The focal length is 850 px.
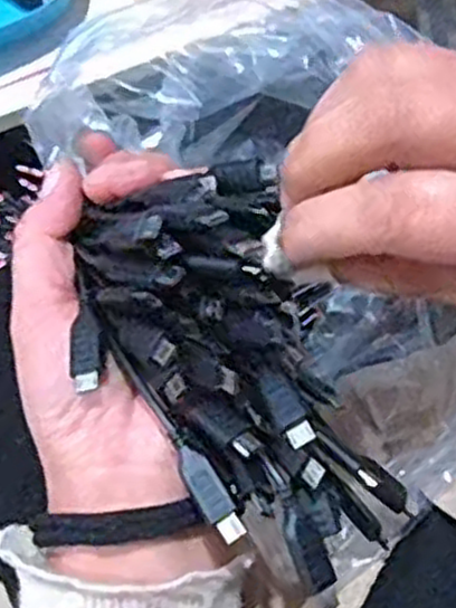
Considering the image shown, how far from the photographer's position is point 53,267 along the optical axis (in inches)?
11.19

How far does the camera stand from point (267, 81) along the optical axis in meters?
0.356

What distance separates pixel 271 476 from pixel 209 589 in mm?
41

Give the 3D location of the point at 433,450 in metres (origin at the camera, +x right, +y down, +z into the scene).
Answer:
(0.071, 0.051, 0.287)

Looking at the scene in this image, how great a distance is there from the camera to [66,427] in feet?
0.891

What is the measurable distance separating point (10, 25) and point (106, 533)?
30.5cm

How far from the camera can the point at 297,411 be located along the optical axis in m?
0.234

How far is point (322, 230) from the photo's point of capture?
0.696ft

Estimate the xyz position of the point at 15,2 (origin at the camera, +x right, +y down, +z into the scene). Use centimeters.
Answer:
(-11.3, -16.1, 46.3)

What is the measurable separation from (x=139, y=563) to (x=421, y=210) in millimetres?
139

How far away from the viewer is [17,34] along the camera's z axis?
0.460m

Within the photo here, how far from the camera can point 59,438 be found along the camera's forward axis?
0.271 m

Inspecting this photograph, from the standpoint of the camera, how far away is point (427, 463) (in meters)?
0.286

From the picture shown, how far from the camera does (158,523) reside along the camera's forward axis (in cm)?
25.5

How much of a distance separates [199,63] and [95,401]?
0.512 feet

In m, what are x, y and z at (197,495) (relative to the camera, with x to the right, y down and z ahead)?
(-0.008, 0.055, 0.245)
